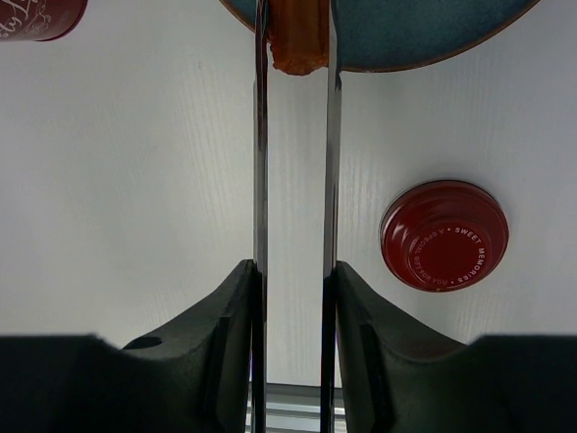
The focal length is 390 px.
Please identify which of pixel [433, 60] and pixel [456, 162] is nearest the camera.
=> Comparing pixel [433, 60] with pixel [456, 162], the nearer to the camera is pixel [433, 60].
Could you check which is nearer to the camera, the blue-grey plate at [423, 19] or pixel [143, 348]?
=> Looking at the blue-grey plate at [423, 19] and pixel [143, 348], the camera sits closer to pixel [143, 348].
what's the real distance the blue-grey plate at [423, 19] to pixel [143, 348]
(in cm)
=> The distance from the blue-grey plate at [423, 19] to pixel [143, 348] is 20.5 centimeters.
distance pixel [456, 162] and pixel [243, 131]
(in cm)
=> Straight-line distance, pixel [456, 162] to pixel [243, 131]: 14.2 centimeters.
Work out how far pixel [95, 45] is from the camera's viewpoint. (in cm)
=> Pixel [95, 45] sits 25.0 centimeters from the camera.
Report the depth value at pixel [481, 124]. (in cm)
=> Pixel [481, 124] lies at roughly 23.5 centimeters from the camera.
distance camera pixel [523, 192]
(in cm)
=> The photo places pixel [523, 192] at a depth of 24.9 centimeters.
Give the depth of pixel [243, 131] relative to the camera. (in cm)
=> The range from the camera to pixel [243, 131] is 26.1 centimeters.
